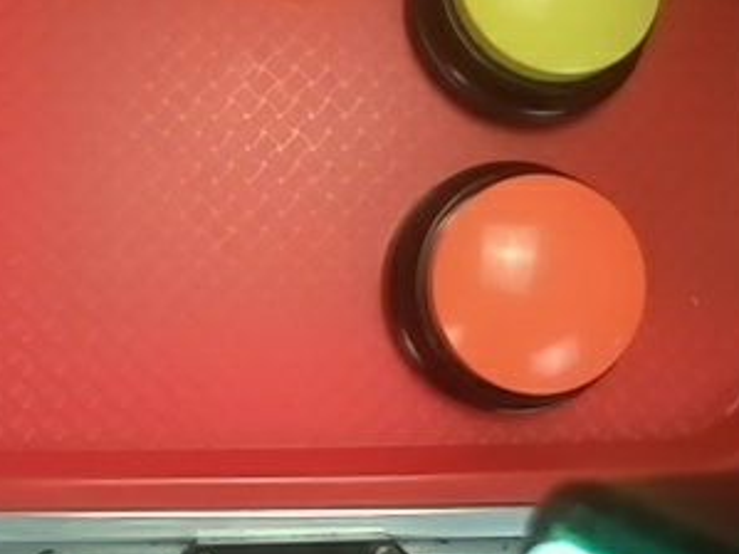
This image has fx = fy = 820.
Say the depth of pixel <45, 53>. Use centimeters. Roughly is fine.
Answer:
28
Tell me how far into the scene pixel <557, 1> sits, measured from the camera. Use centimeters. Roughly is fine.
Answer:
27
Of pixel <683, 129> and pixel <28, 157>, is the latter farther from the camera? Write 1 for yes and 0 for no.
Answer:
0
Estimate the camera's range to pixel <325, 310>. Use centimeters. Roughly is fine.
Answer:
29
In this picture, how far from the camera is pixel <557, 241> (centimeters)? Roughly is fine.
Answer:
27
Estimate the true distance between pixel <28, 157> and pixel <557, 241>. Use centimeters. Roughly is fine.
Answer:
18
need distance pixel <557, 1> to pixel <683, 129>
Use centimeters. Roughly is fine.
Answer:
8
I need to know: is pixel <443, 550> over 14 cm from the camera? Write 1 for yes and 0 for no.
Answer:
1
